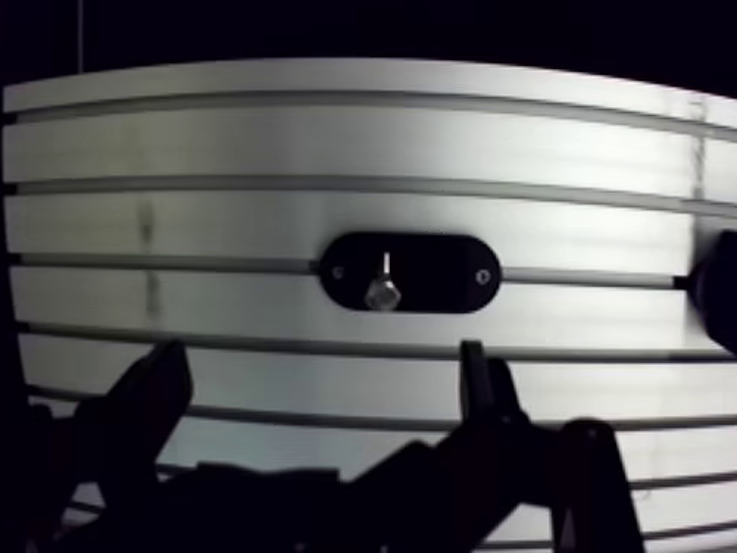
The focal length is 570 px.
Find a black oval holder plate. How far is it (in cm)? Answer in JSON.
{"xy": [446, 275], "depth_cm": 32.0}
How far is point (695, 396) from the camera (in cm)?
35.6
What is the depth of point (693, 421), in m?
0.365
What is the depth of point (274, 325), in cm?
33.7
